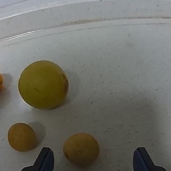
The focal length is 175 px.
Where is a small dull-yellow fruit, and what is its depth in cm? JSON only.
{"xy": [81, 149], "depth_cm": 12.2}
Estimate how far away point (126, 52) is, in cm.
23.5
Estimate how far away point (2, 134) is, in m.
0.157
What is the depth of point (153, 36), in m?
0.266
